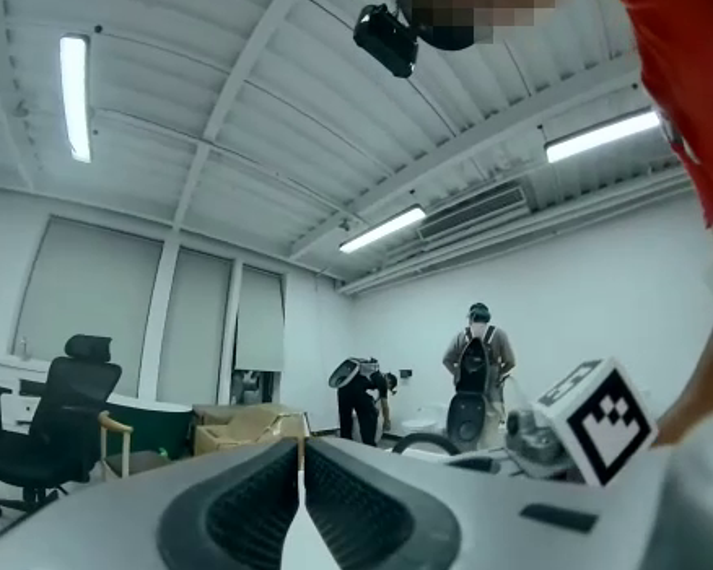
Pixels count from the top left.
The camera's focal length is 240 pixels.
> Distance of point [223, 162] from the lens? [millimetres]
2092 mm
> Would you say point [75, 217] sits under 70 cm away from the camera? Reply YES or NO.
NO
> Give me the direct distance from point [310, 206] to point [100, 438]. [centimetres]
290.9 cm
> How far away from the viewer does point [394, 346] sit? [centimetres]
395.0 cm
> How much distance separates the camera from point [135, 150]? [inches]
65.4 in
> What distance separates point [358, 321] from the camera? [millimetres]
4567 mm
